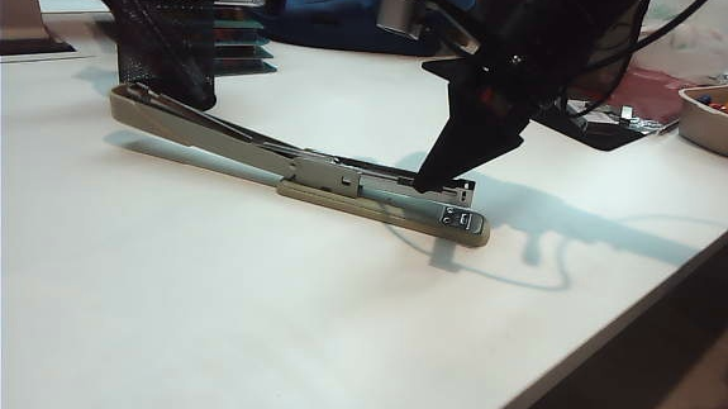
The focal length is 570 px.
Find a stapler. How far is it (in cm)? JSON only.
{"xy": [317, 174], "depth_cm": 41.9}
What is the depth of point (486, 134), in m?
0.372
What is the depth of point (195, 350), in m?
0.286
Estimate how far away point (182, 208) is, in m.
0.387
